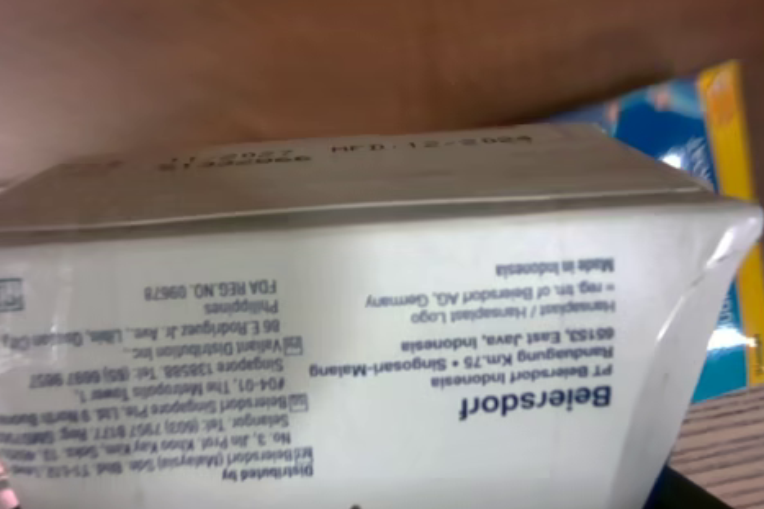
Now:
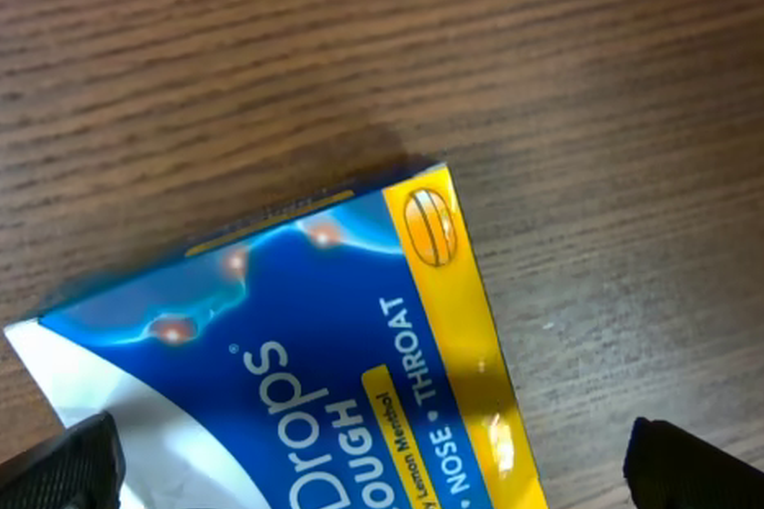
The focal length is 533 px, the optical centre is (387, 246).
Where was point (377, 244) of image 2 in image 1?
[679, 105]
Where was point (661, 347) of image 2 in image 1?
out of view
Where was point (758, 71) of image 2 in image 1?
out of view
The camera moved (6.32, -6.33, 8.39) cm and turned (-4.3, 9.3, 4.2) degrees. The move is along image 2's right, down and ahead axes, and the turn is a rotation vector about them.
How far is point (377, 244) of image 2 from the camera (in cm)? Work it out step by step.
Same point in image 1: (679, 105)
Lens distortion: small
Without the rotation = (679, 105) rotated by (4.3, -9.3, -4.2) degrees = (569, 56)
Disparity in x = 569 - 377 = 192 px
Pixels from centre = 569 - 387 = 182 px
Depth = (focal length · move right - pixels from centre · move ahead) / disparity = (533 · 6.32 - 182 · 8.39) / 192 = (3368.56 - 1526.98) / 192 = 1841.58 / 192 = 9.6 cm
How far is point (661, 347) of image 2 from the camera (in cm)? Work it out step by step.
Same point in image 1: out of view, so can't triangulate
Depth by eye ≈ 15.1 cm
